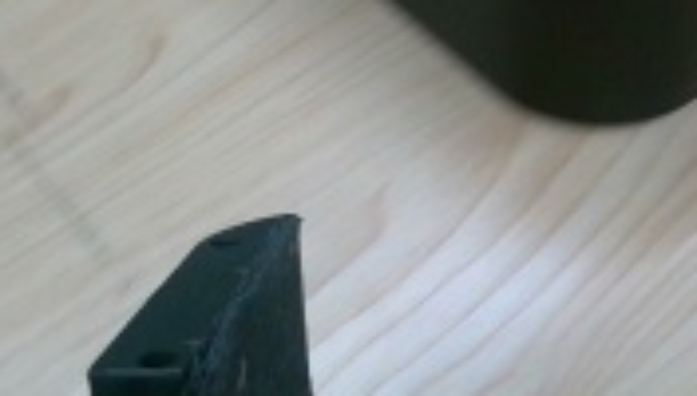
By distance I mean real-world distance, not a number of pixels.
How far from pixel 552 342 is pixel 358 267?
57 millimetres

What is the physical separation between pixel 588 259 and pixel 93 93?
0.538 ft

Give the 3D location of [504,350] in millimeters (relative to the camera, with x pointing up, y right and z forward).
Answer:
(-39, 41, 217)

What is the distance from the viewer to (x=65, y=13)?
0.317m

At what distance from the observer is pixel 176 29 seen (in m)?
0.304

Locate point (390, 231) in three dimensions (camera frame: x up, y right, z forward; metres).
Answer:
(-0.010, 0.012, 0.243)

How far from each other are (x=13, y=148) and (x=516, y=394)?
17.1 centimetres

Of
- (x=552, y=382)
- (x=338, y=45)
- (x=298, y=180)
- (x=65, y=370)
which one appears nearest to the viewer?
(x=552, y=382)

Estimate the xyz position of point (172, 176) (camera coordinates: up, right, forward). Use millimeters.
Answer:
(5, -50, 267)

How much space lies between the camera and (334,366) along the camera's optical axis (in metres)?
0.221

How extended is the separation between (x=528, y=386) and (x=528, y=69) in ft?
0.300

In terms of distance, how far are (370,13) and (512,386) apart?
0.465 feet

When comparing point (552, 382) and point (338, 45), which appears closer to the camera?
point (552, 382)

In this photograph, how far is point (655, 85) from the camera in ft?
0.777

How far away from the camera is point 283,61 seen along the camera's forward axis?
0.949ft

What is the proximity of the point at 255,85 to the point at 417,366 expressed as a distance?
0.368 ft

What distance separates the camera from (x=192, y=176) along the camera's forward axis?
0.266 meters

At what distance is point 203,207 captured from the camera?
258 mm

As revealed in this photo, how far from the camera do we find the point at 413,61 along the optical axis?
0.281m

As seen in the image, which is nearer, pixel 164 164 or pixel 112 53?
pixel 164 164

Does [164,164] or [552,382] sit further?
[164,164]

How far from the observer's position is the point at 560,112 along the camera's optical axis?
25.1 cm

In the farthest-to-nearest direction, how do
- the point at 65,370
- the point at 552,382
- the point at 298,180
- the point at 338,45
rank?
1. the point at 338,45
2. the point at 298,180
3. the point at 65,370
4. the point at 552,382
